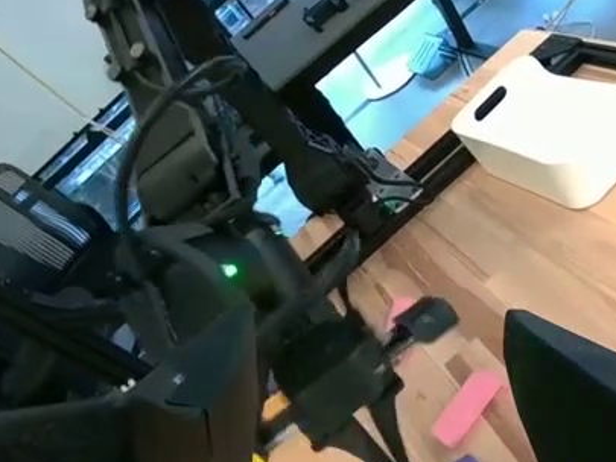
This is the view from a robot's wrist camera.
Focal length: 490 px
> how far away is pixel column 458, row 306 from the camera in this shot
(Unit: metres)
0.52
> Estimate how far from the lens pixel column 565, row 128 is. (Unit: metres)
0.57
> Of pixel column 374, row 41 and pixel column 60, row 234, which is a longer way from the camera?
pixel column 374, row 41
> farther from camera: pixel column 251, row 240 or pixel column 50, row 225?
pixel column 50, row 225
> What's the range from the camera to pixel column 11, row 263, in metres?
2.40
